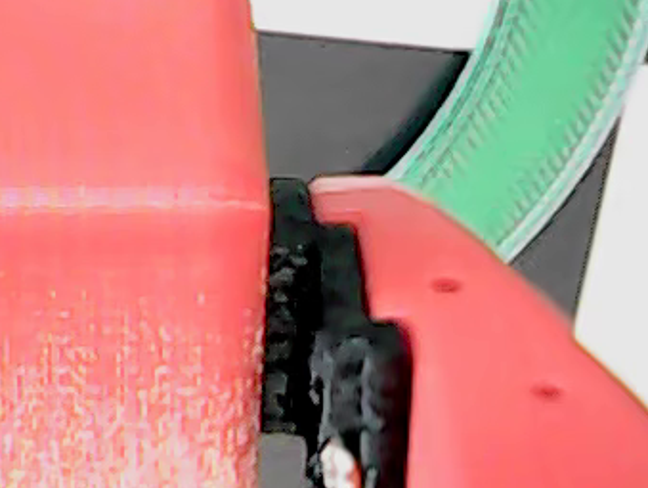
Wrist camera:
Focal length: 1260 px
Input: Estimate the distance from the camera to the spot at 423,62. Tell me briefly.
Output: Approximately 3.0 in.
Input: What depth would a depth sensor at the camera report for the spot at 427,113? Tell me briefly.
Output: 3.1 in, roughly.
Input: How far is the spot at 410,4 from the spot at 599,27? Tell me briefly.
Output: 0.5 in or so.
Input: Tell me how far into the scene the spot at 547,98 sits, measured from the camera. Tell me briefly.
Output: 3.0 in.
